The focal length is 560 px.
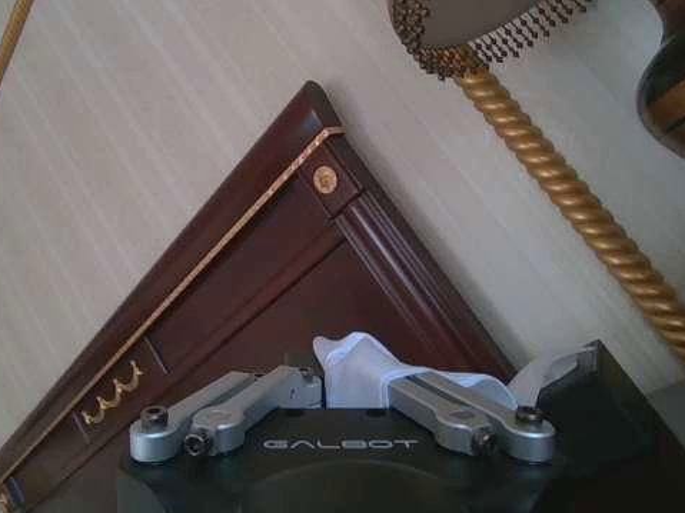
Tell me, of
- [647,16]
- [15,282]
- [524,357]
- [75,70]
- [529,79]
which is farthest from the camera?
[15,282]

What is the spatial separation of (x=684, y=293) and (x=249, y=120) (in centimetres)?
70.8

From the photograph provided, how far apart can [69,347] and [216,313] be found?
0.687m

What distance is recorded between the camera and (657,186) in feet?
2.270

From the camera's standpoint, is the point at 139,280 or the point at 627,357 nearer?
the point at 627,357

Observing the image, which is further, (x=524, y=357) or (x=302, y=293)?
(x=302, y=293)

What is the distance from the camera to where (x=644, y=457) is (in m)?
0.530

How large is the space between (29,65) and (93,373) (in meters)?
0.808

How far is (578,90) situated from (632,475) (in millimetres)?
443

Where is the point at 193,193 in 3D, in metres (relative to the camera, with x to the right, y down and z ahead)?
(-0.303, -0.129, 1.117)

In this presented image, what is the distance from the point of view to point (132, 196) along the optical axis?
1229 mm

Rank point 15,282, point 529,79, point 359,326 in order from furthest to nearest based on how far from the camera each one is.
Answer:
point 15,282, point 359,326, point 529,79

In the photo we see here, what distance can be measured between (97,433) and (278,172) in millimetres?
988

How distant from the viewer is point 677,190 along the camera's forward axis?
2.237 feet

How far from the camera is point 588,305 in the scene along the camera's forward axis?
762mm

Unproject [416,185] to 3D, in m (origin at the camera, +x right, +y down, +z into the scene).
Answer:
(0.110, -0.109, 0.854)

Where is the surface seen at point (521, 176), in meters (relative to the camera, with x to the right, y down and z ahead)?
(0.239, -0.109, 0.772)

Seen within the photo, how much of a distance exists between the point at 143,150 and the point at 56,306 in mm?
638

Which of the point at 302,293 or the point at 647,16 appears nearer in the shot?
the point at 647,16

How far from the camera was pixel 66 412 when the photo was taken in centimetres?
151.3

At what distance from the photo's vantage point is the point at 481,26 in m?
0.640

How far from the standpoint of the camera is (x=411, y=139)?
84.2 cm

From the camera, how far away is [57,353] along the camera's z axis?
157.5 centimetres
